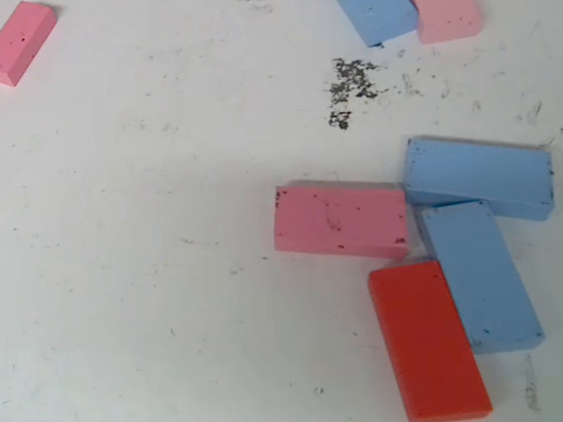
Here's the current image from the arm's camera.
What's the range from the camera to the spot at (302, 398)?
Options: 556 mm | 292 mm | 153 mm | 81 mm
292 mm
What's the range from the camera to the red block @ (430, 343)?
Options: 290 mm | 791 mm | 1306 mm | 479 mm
290 mm
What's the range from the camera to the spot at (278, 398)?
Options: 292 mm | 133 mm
292 mm
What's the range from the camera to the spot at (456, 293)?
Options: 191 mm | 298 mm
298 mm
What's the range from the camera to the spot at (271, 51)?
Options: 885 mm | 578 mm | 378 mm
378 mm
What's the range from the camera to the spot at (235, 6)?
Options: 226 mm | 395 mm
395 mm
